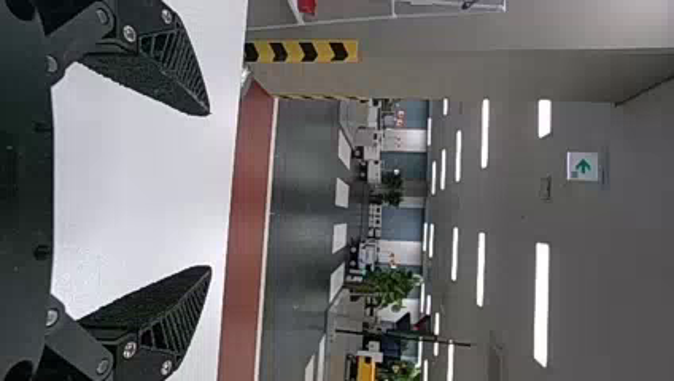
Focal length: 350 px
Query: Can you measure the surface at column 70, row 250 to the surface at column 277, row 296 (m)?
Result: 3.39m
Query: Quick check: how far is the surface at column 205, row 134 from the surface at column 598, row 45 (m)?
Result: 2.21m
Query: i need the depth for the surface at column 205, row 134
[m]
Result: 0.44m
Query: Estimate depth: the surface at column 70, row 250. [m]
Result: 0.26m
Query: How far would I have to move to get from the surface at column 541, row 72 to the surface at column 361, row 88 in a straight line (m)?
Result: 1.18m
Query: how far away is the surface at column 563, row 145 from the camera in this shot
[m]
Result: 3.36m
